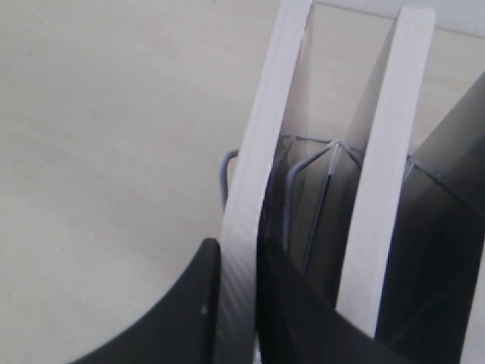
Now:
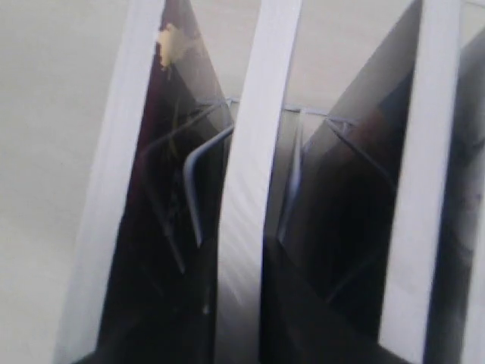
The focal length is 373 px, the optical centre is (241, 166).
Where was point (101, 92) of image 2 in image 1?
[182, 125]
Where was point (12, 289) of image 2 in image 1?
[89, 298]
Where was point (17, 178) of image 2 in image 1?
[104, 197]
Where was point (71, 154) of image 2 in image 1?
[152, 178]
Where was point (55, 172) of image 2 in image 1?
[137, 193]
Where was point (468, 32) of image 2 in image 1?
out of view
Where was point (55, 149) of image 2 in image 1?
[139, 173]
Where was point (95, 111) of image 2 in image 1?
[176, 141]
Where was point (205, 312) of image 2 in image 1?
on the gripper
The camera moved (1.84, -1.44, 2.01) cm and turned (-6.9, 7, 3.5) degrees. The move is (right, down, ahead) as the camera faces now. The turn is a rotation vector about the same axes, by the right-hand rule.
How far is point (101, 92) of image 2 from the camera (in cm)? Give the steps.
Same point in image 1: (182, 125)
Lens distortion: small
Without the rotation = (182, 125) rotated by (6.9, -7, -3.5) degrees = (128, 82)
Parallax in x = 128 - 101 = 27 px
Pixels from centre = 128 - 241 = -113 px
Depth = (focal length * move right - pixels from centre * move ahead) / parallax = (373 * 1.84 - (-113) * 2.01) / 27 = (686.32 - (-227.13)) / 27 = 913.45 / 27 = 33.8 cm
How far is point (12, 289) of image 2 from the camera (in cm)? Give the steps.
Same point in image 1: (89, 298)
Lens distortion: small
Without the rotation = (89, 298) rotated by (6.9, -7, -3.5) degrees = (47, 266)
Parallax in x = 47 - 12 = 35 px
Pixels from centre = 47 - 241 = -194 px
Depth = (focal length * move right - pixels from centre * move ahead) / parallax = (373 * 1.84 - (-194) * 2.01) / 35 = (686.32 - (-389.94)) / 35 = 1076.26 / 35 = 30.8 cm
